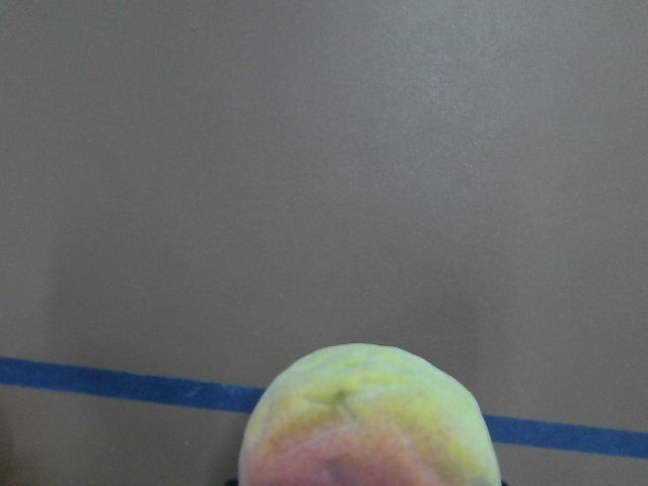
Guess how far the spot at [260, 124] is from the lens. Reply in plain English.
Roughly 18.7 centimetres.
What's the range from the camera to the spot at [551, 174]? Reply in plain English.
The camera is 19.0 centimetres from the spot at [551, 174].
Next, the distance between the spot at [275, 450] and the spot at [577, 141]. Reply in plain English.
Looks like 16.8 centimetres.
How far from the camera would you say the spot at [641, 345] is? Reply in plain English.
The depth is 18.6 centimetres.
